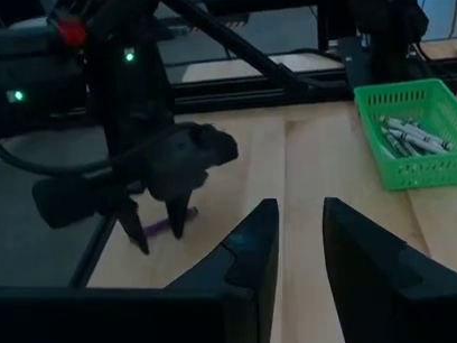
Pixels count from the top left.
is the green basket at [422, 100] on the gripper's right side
Yes.
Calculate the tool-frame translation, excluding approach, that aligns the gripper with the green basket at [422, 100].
The gripper should go 19.5 centimeters to the right and 5.4 centimeters down.
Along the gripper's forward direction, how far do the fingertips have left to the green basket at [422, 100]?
About 37.9 centimeters along the axis.
